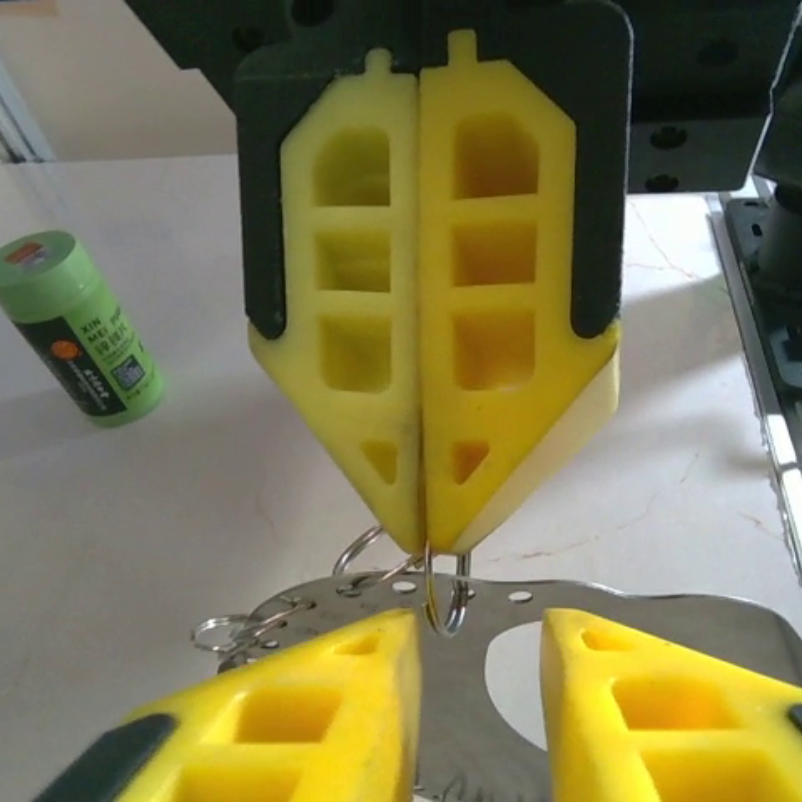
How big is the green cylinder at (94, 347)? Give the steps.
Real size ≈ 11.5 cm
Opposite edges: (14, 240), (144, 414)
Apparent size = √((144 − 14)² + (414 − 240)²) = 217 px
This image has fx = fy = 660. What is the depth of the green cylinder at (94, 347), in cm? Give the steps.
Distance = focal length × real size / apparent size = 660 × 11.5 / 217 = 35.0 cm
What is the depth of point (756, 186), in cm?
49.5
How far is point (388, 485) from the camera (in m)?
0.088
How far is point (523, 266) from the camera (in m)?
0.086
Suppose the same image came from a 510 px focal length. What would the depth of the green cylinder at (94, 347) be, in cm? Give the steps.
Distance = focal length × real size / apparent size = 510 × 11.5 / 217 = 27.0 cm
